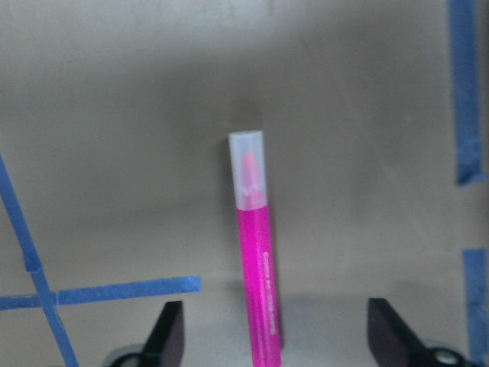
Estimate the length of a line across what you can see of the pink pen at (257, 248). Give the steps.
Real size ≈ 1.5 cm
Opposite edges: (241, 250), (270, 248)
Size in pixels = √((270 - 241)² + (250 - 248)²) = 29 px
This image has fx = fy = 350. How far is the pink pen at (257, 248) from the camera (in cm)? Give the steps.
Depth = focal length × real size / size in pixels = 350 × 1.5 / 29 = 18.1 cm
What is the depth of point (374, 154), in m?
0.16
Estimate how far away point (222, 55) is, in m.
0.16
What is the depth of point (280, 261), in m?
0.19
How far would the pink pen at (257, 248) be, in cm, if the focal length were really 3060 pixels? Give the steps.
Depth = focal length × real size / size in pixels = 3060 × 1.5 / 29 = 158.3 cm
